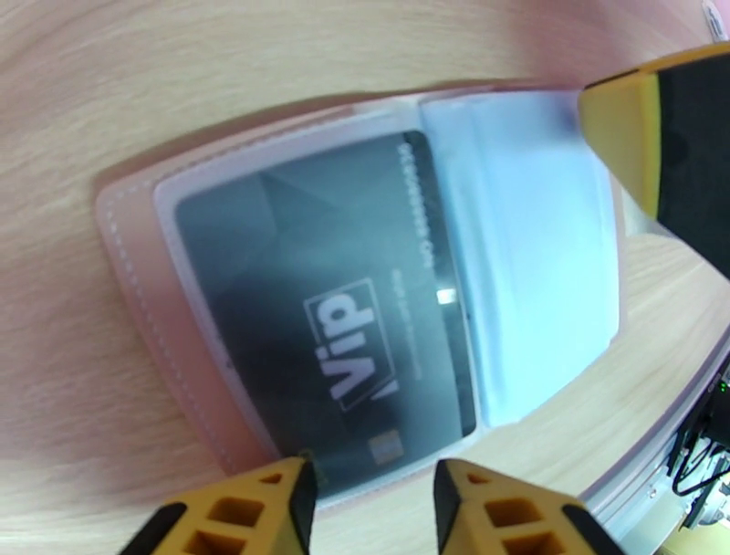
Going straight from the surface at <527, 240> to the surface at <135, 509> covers 0.140 m.
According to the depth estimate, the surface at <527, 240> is 0.103 m from the camera.
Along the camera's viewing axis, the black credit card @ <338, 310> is 0.082 m out.
